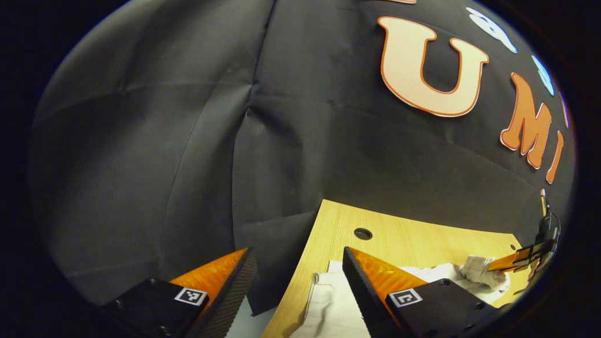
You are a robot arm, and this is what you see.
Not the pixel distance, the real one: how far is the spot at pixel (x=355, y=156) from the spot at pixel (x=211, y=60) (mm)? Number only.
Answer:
442
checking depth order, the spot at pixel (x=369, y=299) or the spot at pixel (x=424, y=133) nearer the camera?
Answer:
spot at pixel (x=369, y=299)
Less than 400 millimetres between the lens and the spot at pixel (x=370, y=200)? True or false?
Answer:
False.
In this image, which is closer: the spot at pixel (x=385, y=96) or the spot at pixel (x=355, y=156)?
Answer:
spot at pixel (x=385, y=96)
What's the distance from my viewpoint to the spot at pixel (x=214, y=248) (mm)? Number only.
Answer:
441
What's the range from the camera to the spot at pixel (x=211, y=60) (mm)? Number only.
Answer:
264
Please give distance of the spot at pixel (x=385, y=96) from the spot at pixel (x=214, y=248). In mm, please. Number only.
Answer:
662
